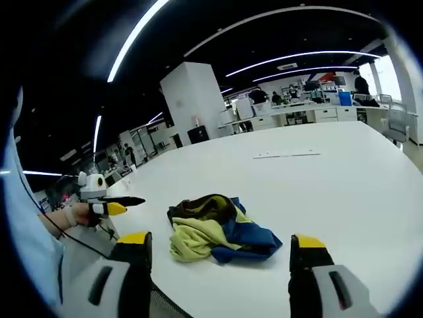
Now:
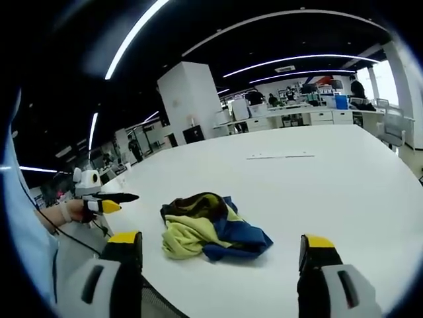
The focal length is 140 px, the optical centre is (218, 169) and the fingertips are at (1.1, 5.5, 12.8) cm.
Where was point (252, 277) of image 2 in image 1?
[260, 279]
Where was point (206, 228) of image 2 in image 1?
[214, 231]
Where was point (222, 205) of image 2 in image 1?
[230, 207]
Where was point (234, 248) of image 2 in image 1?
[243, 250]
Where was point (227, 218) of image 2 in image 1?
[235, 220]
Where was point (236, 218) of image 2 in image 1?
[244, 219]
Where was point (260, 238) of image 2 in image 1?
[270, 239]
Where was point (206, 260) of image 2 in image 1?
[214, 262]
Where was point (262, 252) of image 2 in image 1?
[271, 254]
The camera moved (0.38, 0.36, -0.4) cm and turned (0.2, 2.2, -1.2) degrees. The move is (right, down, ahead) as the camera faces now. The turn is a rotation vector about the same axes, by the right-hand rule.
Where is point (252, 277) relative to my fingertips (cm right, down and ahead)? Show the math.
In image 1: (260, 279)
Lens distortion: too large to triangulate
Depth by eye: about 16.1 cm
Right of the camera: about 5.0 cm
Down from the camera: about 16.3 cm
From the fingertips = (right, down, depth) - fingertips = (5.0, 16.3, 16.1) - (1.1, 5.5, 12.8) = (3.9, 10.8, 3.3) cm
Between the fingers? no
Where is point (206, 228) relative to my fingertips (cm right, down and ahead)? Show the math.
In image 1: (214, 231)
Lens distortion: small
Without the rotation = (214, 231) rotated by (-0.2, -2.2, 1.2) degrees = (207, 232)
Parallax in y = 232 - 228 = 4 px, too small to triangulate
Depth by eye: about 24.0 cm
Right of the camera: about -2.3 cm
Down from the camera: about 10.9 cm
From the fingertips = (right, down, depth) - fingertips = (-2.3, 10.9, 24.0) - (1.1, 5.5, 12.8) = (-3.4, 5.4, 11.2) cm
Between the fingers? no
